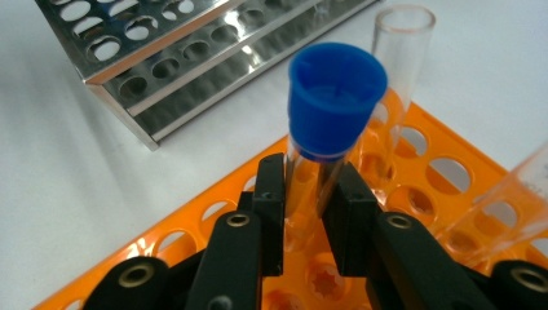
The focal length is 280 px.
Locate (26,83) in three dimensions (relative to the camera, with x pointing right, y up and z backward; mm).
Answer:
(-230, 67, -259)

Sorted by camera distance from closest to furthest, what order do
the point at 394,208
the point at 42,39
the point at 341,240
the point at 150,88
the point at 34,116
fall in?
the point at 341,240 → the point at 394,208 → the point at 150,88 → the point at 34,116 → the point at 42,39

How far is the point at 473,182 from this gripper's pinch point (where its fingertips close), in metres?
0.075

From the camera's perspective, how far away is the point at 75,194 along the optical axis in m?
0.195

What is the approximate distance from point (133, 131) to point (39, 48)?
0.200m

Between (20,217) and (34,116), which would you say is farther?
(34,116)

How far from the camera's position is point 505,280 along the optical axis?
52mm

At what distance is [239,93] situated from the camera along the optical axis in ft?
0.724

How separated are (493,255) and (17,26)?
0.447m

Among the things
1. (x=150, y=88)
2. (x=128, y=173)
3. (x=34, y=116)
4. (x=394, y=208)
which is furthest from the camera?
(x=34, y=116)

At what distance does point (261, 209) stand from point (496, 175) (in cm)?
10.7

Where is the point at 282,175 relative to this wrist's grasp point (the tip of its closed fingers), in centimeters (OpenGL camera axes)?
(-0.6, 0.1, 2.9)

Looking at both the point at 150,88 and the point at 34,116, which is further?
the point at 34,116

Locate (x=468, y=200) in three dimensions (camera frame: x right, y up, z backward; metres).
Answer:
(0.079, -0.019, -0.113)

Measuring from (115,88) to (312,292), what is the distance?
0.152 m

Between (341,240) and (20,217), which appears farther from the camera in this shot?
(20,217)

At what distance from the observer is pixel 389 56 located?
79mm

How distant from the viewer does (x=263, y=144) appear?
7.71 inches

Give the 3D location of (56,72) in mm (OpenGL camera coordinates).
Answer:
(-204, 77, -262)

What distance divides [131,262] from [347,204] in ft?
0.168

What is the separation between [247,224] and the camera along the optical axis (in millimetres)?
67

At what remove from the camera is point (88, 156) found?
209 millimetres

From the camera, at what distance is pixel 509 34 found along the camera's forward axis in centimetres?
21.8

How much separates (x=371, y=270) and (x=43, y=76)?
32.3cm

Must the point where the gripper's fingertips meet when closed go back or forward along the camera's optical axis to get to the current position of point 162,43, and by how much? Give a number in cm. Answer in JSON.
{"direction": "forward", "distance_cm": 4.1}

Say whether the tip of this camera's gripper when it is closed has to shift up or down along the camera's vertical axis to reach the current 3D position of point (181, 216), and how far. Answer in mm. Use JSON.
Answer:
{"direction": "down", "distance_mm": 21}

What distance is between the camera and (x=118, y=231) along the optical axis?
17.8cm
